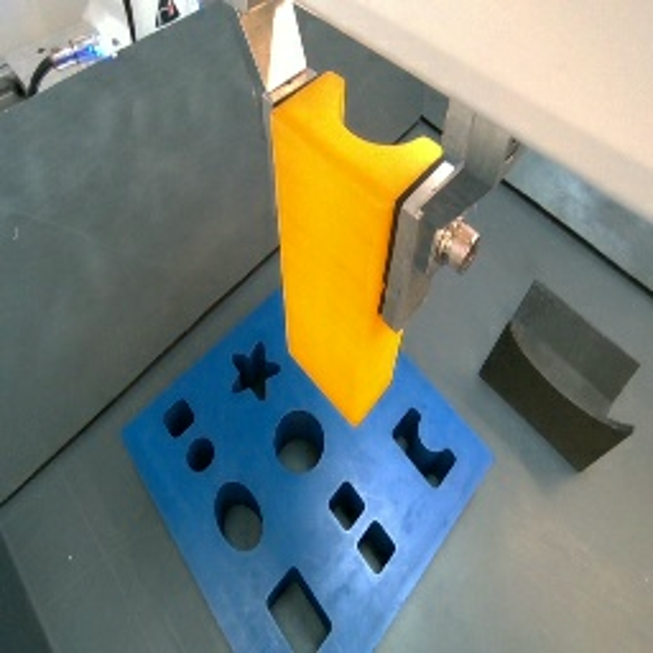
Depth-wise, which is further back, the blue board located at [276, 524] or the surface at [159, 197]? Answer in a sentence. Answer: Between the surface at [159, 197] and the blue board located at [276, 524], the one that lies farther from the camera is the surface at [159, 197].
I'd like the distance from the camera to the surface at [294, 396]. Answer in a sentence. Answer: Looking through the camera, the surface at [294, 396] is about 35.6 cm away.
What's the distance to the surface at [332, 42] from the camera position? Answer in a sentence. Answer: Seen from the camera, the surface at [332, 42] lies at a depth of 47.4 cm.
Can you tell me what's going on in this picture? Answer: A gripper is holding a yellow-orange block with a curved notch over a blue board with variously shaped holes, while a dark curved block rests on the grey surface nearby.
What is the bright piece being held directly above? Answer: The blue board with shaped holes
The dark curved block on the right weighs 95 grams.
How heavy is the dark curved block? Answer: The dark curved block weighs 95 grams.
